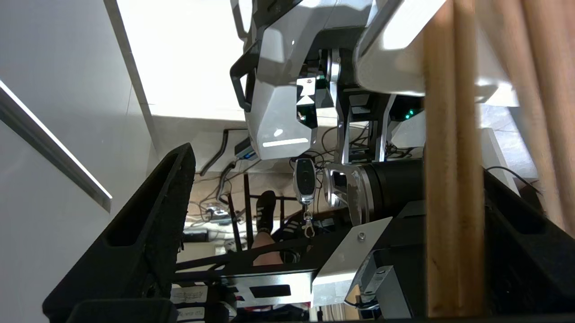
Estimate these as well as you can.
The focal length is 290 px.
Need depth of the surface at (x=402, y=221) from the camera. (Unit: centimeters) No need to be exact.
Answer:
38
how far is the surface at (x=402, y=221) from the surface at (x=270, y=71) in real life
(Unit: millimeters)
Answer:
372
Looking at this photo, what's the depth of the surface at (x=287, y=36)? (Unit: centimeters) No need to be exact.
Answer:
50
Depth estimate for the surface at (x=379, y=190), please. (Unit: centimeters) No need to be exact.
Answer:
44
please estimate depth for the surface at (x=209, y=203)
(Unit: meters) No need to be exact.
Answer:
1.95
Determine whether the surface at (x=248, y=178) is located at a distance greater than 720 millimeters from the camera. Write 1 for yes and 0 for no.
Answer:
1
